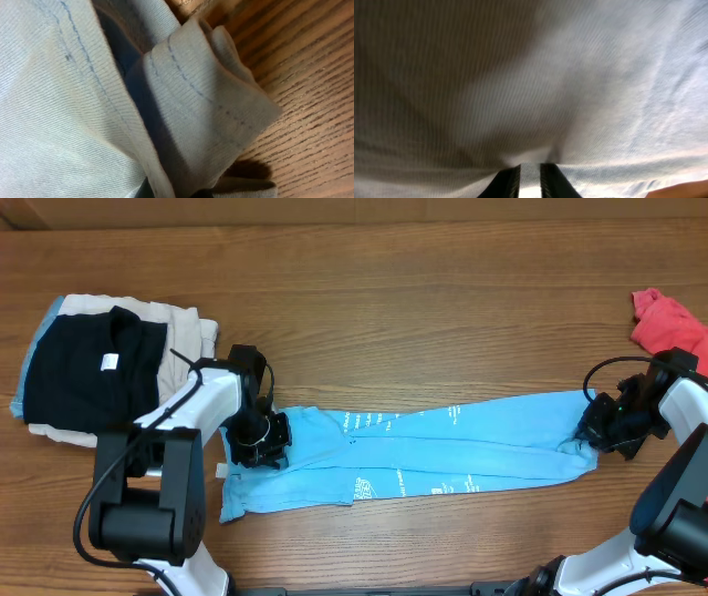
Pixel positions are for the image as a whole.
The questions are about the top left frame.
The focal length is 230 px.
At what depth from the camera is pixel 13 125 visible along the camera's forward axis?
0.353ft

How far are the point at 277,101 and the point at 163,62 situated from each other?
43 millimetres

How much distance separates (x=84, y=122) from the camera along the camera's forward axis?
95 mm

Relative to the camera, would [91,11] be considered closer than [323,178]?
Yes

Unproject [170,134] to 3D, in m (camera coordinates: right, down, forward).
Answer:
(-0.002, 0.013, 0.084)

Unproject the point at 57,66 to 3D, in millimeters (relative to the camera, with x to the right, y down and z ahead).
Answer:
(-46, -13, 87)

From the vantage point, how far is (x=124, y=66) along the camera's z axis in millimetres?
83

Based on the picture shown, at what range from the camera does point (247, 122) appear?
85 millimetres

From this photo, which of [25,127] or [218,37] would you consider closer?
[218,37]

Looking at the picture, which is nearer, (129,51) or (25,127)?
(129,51)

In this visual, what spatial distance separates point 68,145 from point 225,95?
0.073 meters

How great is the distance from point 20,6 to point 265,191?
120 mm

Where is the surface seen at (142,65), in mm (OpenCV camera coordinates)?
(-12, -12, 80)

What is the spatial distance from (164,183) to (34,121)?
69mm

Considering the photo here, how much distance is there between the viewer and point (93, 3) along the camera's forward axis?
7.5cm

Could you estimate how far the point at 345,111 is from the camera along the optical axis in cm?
8.1

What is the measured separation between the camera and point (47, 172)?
4.55 inches

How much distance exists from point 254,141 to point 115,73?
6.0cm

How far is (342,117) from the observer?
8.2cm

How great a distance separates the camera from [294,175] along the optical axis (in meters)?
0.099

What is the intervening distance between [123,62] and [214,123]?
3.9cm
